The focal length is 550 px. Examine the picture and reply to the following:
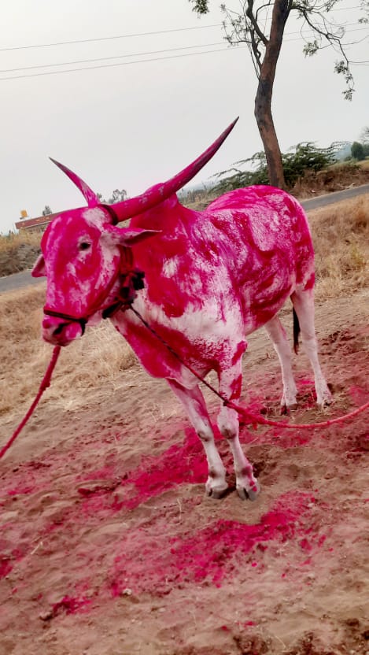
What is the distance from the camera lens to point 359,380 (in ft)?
13.9

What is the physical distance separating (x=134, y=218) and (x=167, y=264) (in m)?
0.33

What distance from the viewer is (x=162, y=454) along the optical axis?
3961 mm

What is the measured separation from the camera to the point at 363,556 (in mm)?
2426

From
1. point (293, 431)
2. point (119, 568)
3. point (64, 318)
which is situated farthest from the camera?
point (293, 431)

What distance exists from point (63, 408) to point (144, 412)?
1047 mm

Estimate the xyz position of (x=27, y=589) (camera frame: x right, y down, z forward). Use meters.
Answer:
(-0.82, 1.36, 2.86)

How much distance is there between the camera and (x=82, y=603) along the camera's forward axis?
2.64 meters

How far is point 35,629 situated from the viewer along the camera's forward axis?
2.57 meters

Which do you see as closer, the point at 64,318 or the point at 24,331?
the point at 64,318

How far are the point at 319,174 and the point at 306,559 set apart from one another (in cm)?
1620

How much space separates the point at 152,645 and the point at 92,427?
2743 millimetres

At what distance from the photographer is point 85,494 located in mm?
3693

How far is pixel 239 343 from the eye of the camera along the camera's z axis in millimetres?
2967

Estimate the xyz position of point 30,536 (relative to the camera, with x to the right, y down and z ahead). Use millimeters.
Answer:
(-933, 1264, 3320)

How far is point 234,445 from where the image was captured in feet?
10.1

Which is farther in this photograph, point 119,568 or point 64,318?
point 119,568

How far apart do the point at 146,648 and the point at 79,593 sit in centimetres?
59

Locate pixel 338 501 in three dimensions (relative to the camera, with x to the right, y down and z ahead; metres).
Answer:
(0.81, 0.91, 2.88)

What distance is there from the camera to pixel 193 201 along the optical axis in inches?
887

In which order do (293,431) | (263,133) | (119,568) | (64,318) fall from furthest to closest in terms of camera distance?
(263,133) > (293,431) > (119,568) > (64,318)

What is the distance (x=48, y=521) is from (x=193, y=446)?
3.65 ft

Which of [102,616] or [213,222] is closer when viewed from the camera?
[102,616]
